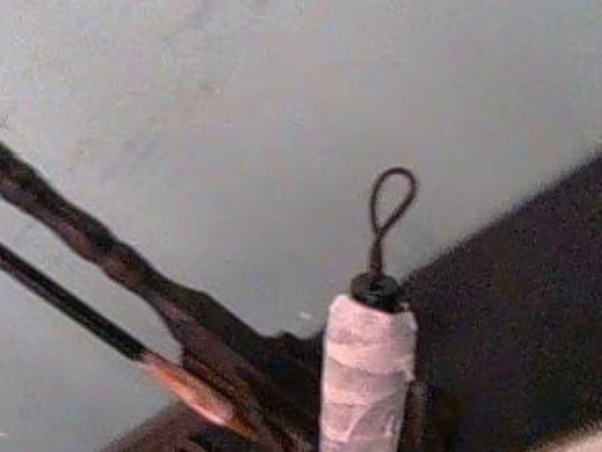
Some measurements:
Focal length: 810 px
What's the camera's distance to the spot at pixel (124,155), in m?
Somewhere near 0.440 meters.

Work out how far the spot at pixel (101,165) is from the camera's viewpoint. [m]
The spot at pixel (101,165) sits about 0.446 meters away.

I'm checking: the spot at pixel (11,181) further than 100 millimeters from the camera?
Yes

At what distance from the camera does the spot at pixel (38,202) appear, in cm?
It's roughly 24.9 centimeters from the lens.

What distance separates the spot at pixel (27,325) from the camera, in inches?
The depth is 21.4 inches.

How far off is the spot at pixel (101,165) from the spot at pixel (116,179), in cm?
~1.1 centimeters

